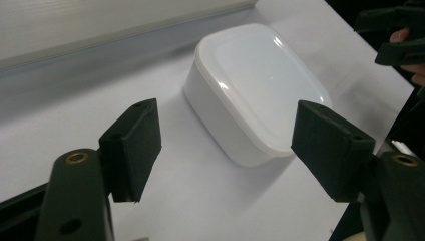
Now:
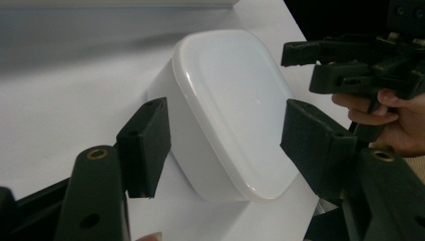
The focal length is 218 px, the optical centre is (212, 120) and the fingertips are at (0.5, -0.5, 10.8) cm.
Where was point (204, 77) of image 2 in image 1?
[221, 66]
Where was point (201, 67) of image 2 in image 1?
[218, 59]
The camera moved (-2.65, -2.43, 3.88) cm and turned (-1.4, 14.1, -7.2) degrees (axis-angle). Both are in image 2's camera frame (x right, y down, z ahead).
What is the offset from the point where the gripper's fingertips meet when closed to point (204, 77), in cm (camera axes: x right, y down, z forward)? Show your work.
In image 1: (221, 66)
Lens distortion: small
With the camera's turn undone = (221, 66) rotated by (1.4, -14.1, 7.2) degrees = (174, 58)
Disparity in x = 174 - 204 = -30 px
Pixels from centre = 174 - 212 = -38 px
Depth = (focal length * move right - pixels from centre * move ahead) / disparity = (218 * (-2.65) - (-38) * 3.88) / (-30) = (-577.7 - (-147.44)) / (-30) = -430.26 / (-30) = 14.3 cm
Right of the camera = (x - centre x) * depth / focal length = (204 - 212) * 14.3 / 218 = -0.5 cm
Down from the camera = (y - centre y) * depth / focal length = (77 - 120) * 14.3 / 218 = -2.8 cm
Offset = (right, down, depth) - fingertips = (-0.5, -2.8, 14.3) - (0.5, -0.5, 10.8) = (-1.0, -2.3, 3.5) cm
Between the fingers? no
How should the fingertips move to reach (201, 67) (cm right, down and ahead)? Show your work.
In image 1: (218, 59)
Lens distortion: small
With the camera's turn undone = (218, 59) rotated by (1.4, -14.1, 7.2) degrees = (172, 50)
Disparity in x = 172 - 201 = -29 px
Pixels from centre = 172 - 212 = -40 px
Depth = (focal length * move right - pixels from centre * move ahead) / disparity = (218 * (-2.65) - (-40) * 3.88) / (-29) = (-577.7 - (-155.2)) / (-29) = -422.5 / (-29) = 14.6 cm
Right of the camera = (x - centre x) * depth / focal length = (201 - 212) * 14.6 / 218 = -0.7 cm
Down from the camera = (y - centre y) * depth / focal length = (67 - 120) * 14.6 / 218 = -3.5 cm
Offset = (right, down, depth) - fingertips = (-0.7, -3.5, 14.6) - (0.5, -0.5, 10.8) = (-1.2, -3.0, 3.8) cm
Between the fingers? no
